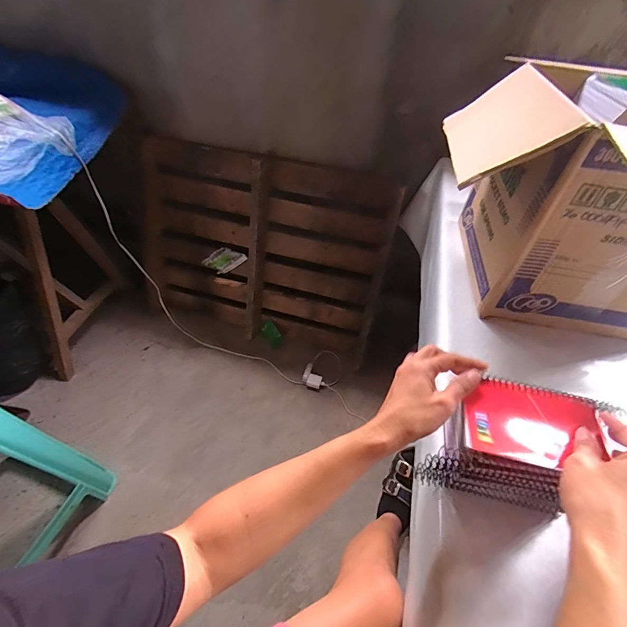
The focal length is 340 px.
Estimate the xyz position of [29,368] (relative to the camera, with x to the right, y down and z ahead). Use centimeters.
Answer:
(-99.9, 19.2, 120.1)

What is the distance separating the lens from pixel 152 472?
112.6cm

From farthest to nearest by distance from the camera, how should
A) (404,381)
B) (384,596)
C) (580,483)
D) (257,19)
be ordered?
(257,19), (384,596), (404,381), (580,483)

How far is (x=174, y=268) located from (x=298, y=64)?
2.984ft

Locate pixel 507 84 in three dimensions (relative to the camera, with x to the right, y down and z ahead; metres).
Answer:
(0.320, -0.377, 0.561)

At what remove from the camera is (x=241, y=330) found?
1480 millimetres

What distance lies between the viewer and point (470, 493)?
1.225ft

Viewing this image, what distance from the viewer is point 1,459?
1.089m

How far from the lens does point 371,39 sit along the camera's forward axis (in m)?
0.952

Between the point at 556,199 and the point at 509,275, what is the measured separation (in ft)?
0.389

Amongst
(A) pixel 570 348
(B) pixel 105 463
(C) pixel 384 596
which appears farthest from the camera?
(B) pixel 105 463

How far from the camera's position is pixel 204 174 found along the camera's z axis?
1.266m

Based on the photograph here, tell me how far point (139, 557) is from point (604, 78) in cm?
82.0

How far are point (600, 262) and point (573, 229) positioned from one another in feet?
0.236

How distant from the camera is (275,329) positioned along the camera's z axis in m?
1.473

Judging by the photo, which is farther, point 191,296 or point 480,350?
point 191,296

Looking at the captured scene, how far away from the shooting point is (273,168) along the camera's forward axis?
1.137 meters

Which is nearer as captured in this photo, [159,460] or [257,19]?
[257,19]

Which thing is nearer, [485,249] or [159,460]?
[485,249]

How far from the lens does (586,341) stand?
0.543 meters

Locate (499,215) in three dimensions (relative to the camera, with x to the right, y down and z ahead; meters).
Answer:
(0.299, -0.157, 0.549)

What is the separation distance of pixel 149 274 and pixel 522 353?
137.1 cm

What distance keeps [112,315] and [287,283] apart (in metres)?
0.733
